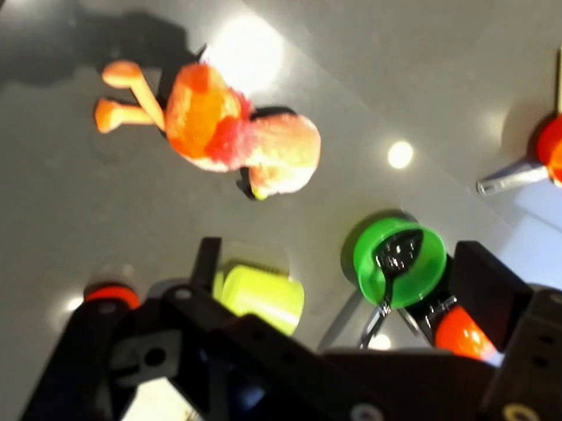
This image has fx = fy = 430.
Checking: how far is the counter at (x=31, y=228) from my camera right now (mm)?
454 mm.
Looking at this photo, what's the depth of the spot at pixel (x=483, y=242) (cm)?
64.7 cm.
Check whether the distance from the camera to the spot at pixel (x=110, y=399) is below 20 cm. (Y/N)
Y.
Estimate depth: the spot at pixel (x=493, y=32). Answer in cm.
51.3 cm.
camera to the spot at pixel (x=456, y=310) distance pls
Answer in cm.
57.2 cm.
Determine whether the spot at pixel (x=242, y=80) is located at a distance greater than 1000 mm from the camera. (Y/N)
N.
